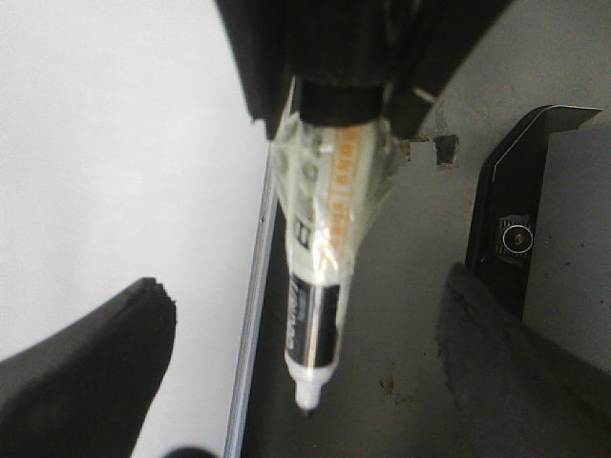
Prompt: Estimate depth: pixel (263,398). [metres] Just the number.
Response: 1.097

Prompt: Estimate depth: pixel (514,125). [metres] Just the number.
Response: 0.999

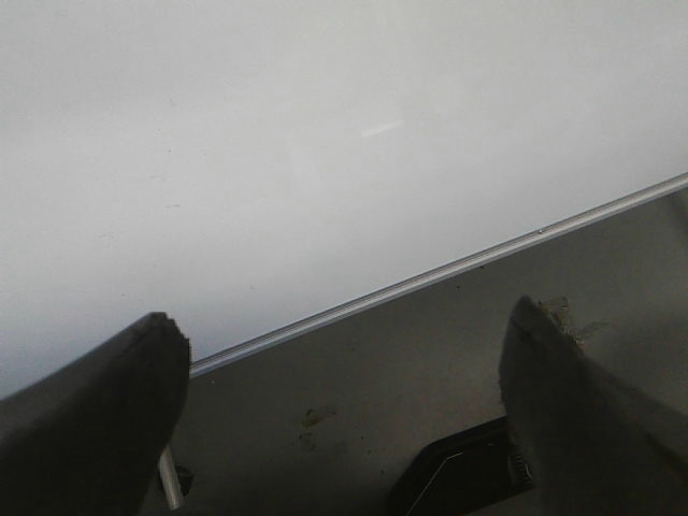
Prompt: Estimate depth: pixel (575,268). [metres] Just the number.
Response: 1.142

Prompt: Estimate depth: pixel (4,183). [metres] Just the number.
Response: 0.290

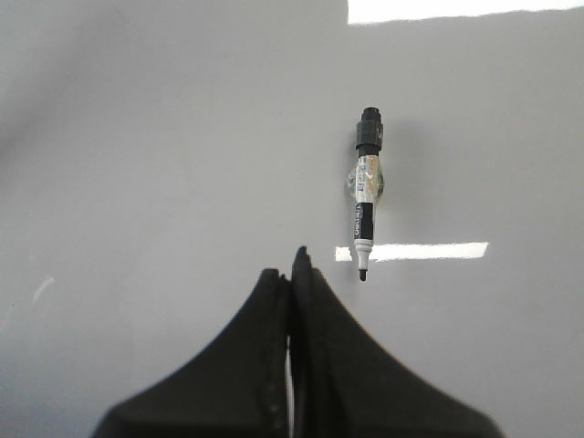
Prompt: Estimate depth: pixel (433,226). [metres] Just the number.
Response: 0.359

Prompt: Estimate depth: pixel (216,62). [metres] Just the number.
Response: 0.393

